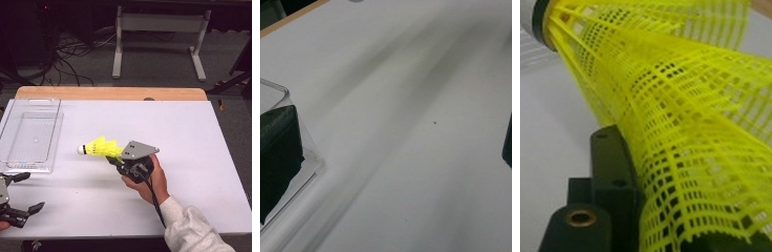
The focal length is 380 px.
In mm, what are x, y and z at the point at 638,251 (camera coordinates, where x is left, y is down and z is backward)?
(2, 26, -79)

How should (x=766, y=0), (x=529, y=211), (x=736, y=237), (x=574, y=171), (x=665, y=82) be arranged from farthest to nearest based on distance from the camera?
(x=766, y=0)
(x=574, y=171)
(x=529, y=211)
(x=665, y=82)
(x=736, y=237)

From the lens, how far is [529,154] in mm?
228

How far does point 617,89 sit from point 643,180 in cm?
2.6

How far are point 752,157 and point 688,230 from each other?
21 mm

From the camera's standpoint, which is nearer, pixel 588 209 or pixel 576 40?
pixel 588 209

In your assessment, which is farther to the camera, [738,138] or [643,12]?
[643,12]

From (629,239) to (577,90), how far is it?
8.37 inches

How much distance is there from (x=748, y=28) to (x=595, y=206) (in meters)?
0.355

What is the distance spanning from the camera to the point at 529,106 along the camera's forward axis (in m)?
0.259

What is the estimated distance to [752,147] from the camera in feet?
0.270

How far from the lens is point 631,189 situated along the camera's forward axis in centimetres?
7.6

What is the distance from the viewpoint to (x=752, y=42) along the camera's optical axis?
1.226 feet

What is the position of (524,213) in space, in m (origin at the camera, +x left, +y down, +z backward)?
(0.067, 0.048, -0.198)

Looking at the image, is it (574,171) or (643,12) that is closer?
(643,12)

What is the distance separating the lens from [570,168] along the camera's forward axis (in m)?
0.226

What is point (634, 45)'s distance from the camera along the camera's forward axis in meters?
0.101

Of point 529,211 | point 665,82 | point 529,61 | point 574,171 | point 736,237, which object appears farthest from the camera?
point 529,61

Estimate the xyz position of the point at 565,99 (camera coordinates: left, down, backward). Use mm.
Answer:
(59, -20, -271)

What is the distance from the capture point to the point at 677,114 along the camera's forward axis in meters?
0.087

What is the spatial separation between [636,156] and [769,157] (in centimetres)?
2.8

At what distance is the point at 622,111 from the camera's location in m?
0.094

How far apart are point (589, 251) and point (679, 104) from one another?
0.042 m
